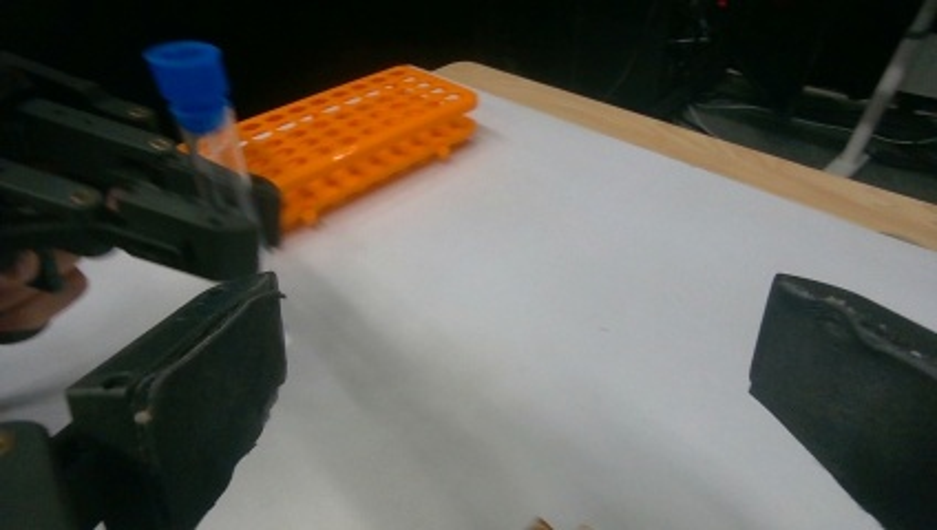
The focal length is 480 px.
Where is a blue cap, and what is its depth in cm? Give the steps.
Position in the image: (186, 67)
Edge pixels: (164, 96), (224, 68)
Size in pixels = √((224 − 164)² + (96 − 68)²) = 66 px
Real size ≈ 1.6 cm
Depth = focal length × real size / size in pixels = 480 × 1.6 / 66 = 11.6 cm
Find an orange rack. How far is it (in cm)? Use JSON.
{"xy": [339, 140], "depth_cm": 38.9}
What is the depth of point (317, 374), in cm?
27.6
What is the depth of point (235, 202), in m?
0.141
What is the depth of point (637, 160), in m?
0.424
